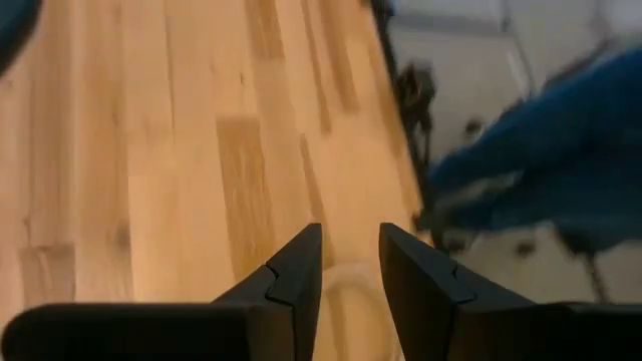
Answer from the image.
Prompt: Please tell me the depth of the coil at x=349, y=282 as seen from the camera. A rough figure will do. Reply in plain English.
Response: Looks like 35 cm.

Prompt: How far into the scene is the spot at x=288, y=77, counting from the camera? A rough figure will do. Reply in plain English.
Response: Roughly 40 cm.

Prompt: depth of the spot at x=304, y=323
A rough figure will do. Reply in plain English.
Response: Approximately 7 cm.

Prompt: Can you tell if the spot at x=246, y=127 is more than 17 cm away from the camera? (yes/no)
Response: Yes

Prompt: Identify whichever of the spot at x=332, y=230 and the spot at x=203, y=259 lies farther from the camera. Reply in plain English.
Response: It would be the spot at x=332, y=230.

